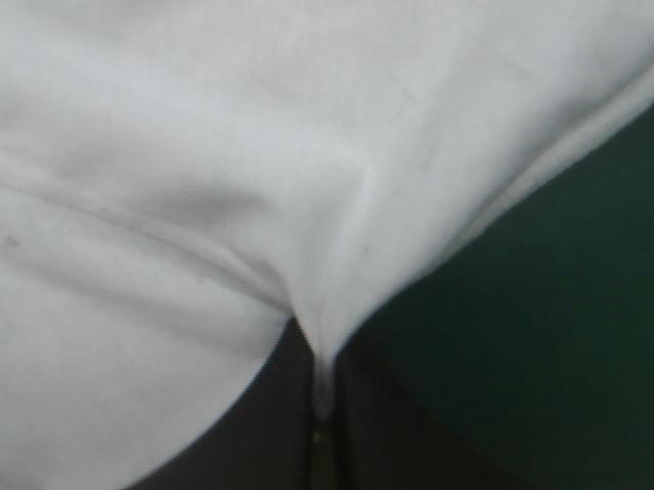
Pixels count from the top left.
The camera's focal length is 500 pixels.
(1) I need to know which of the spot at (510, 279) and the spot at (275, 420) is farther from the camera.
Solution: The spot at (510, 279).
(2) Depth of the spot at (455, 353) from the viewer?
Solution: Approx. 11.7 cm.
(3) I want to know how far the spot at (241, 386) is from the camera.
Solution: Approx. 12.0 cm.
